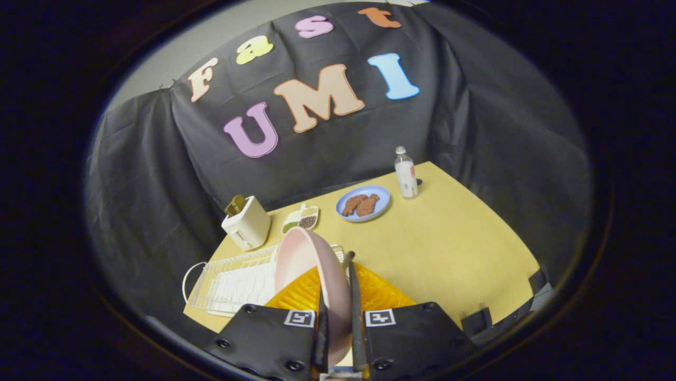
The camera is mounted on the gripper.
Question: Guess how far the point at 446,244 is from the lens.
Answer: 348 mm.

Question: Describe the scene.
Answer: A gripper holds a pink dish over a table with a white wire rack, a white toaster, a small divided dish, a blue plate of brown food and a clear bottle. Behind the table hangs a dark cloth with large colorful letters on it.

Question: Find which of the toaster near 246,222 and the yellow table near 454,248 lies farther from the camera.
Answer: The toaster.

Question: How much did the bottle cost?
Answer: Can't tell from the photo.

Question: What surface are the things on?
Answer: They are on a light yellowish, wood-colored table.

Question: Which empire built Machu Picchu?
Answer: The Inca Empire.

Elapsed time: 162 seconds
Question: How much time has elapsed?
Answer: 162 seconds have elapsed.

